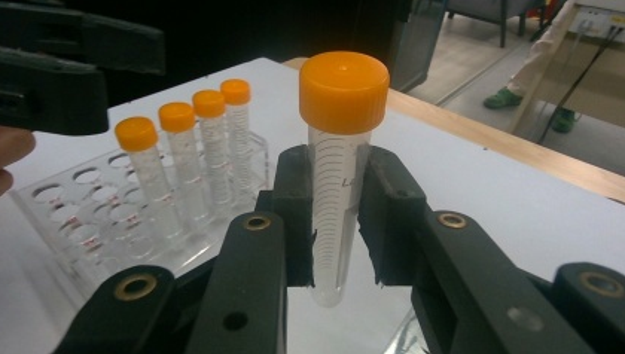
Query: What distance separates the tube at (337, 177) from the camera? No need to be exact.
Result: approx. 3 in
Query: Estimate how far the rack at (78, 222) lies from the tube at (337, 177) in the physical scene. No need to be exact.
Result: approx. 7 in
Query: Report the point-to-point distance between the surface at (456, 130) and the surface at (487, 34). No need to be exact.
Result: approx. 138 in
Query: Quick one: depth of the rack at (78, 222)? No need to be exact.
Result: approx. 8 in
Query: Which one is less deep in the scene, the surface at (456, 130) or the surface at (395, 63)?
Result: the surface at (456, 130)
Query: Which lies at the greater depth: the surface at (460, 159) or the surface at (487, 34)?
Result: the surface at (487, 34)
Query: For the log: distance between the surface at (395, 63) and the surface at (484, 79)? No need to be exact.
Result: approx. 47 in
